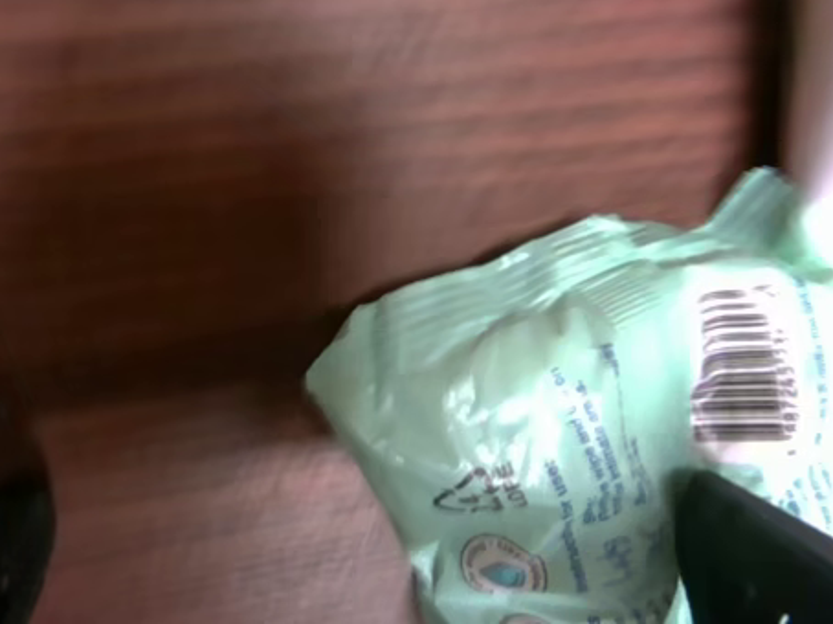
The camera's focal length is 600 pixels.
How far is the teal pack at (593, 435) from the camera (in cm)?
9.2
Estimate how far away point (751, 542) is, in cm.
7.2
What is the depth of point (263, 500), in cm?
10.3
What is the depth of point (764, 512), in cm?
7.6
